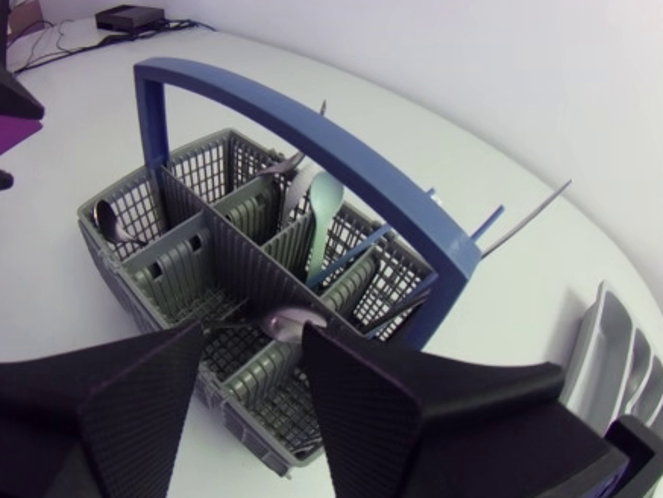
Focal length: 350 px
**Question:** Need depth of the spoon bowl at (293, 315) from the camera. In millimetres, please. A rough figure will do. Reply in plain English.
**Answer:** Roughly 191 mm from the viewpoint.

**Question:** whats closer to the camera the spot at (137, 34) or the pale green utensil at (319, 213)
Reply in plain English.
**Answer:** The pale green utensil at (319, 213) sits closer.

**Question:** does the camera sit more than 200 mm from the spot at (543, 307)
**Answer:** yes

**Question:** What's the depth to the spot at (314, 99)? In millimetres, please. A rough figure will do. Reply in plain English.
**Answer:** About 574 mm from the camera.

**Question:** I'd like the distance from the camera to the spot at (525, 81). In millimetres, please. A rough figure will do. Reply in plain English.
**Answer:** Somewhere near 507 mm.

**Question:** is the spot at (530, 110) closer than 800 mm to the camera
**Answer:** yes

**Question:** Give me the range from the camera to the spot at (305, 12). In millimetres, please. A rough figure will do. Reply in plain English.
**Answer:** The spot at (305, 12) sits about 634 mm away.

